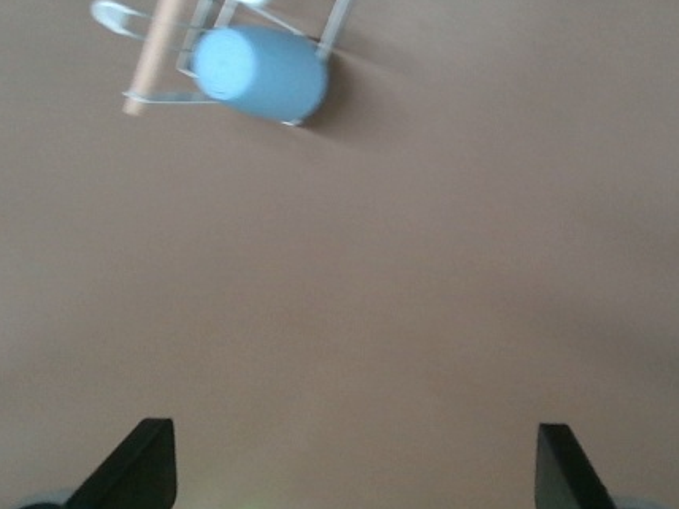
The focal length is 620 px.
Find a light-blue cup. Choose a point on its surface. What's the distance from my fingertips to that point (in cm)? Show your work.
Where the fingertips would meet: pixel (356, 457), depth ≈ 16.4 cm
Light-blue cup: pixel (265, 72), depth ≈ 46.1 cm
Ahead = object depth - fingertip depth = 46.1 - 16.4 = 29.7 cm
Right of the fingertips ≈ -8.7 cm
Down from the fingertips ≈ -17.8 cm
Distance = √(ahead² + right² + down²) = √(29.7² + (-8.7)² + (-17.8)²) = 35.7 cm
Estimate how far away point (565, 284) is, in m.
0.587
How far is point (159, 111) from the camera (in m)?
0.642
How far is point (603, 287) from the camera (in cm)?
58.0
